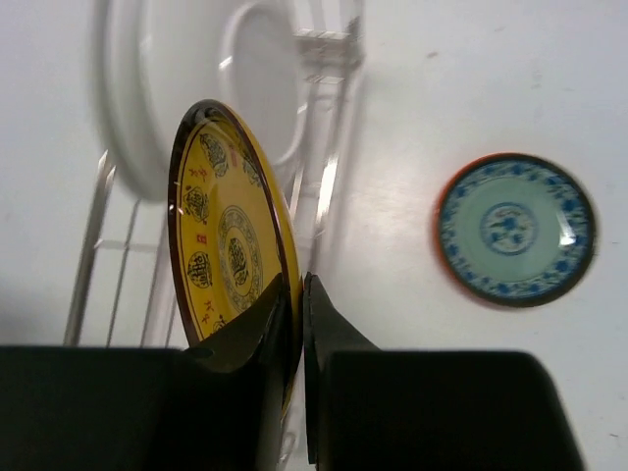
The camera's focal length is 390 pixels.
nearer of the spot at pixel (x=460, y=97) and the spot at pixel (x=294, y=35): The spot at pixel (x=294, y=35).
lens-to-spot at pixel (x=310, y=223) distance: 41.2 centimeters.
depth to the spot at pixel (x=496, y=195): 38.4 centimeters.
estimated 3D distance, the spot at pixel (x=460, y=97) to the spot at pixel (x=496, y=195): 11.4 centimeters.
